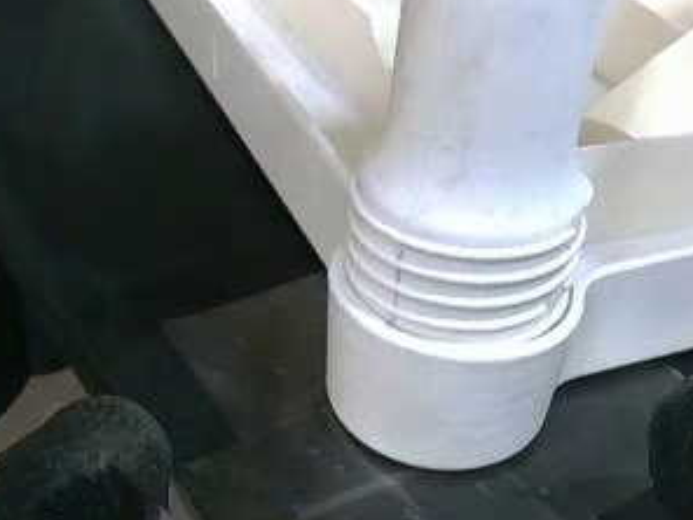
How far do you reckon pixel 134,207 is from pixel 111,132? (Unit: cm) 5.4 cm
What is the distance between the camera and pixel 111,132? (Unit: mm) 357 mm
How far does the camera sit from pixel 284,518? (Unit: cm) 21.3 cm
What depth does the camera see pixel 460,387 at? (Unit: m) 0.215 m
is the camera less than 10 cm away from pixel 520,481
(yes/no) no
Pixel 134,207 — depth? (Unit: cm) 31.6 cm
